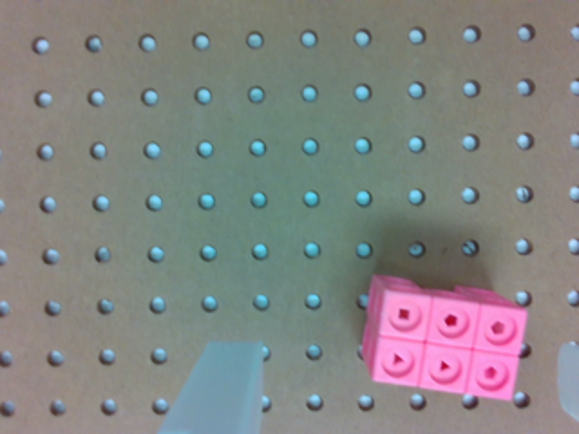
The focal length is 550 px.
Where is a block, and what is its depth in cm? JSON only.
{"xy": [447, 364], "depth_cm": 23.4}
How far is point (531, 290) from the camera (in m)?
0.269
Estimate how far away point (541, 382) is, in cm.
27.3
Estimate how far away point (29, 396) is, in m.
0.276
